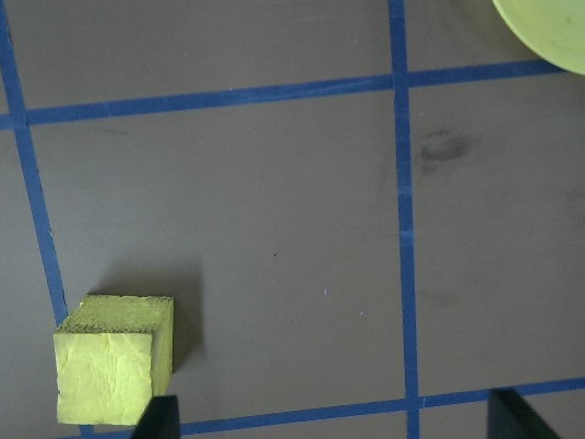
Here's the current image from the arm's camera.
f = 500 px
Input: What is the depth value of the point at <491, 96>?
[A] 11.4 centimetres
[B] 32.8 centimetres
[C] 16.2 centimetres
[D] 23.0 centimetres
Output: B
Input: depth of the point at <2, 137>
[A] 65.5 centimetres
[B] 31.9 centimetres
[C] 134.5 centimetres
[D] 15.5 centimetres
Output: B
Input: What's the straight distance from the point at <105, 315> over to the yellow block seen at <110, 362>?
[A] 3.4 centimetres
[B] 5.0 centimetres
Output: A
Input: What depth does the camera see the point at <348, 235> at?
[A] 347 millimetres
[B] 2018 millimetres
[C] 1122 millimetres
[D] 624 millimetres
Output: A
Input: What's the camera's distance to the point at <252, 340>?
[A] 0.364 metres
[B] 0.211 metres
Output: A
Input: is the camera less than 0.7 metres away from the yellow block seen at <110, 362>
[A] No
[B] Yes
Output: B
